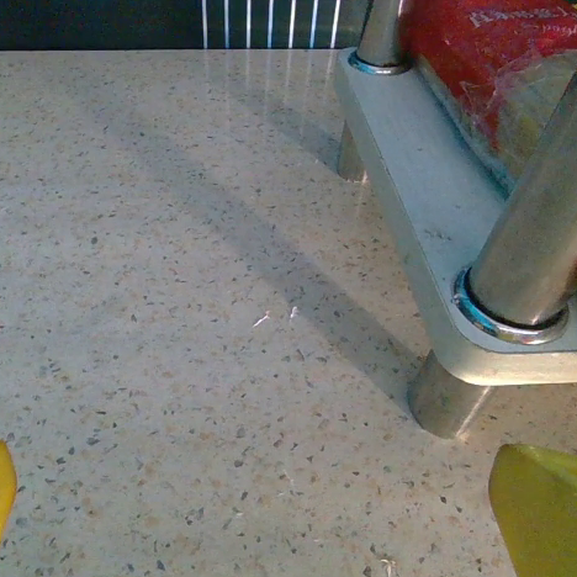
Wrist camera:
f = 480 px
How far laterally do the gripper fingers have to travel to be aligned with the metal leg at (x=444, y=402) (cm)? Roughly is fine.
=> That's 7 cm right.
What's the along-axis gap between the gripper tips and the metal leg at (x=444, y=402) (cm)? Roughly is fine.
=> Estimated 6 cm.
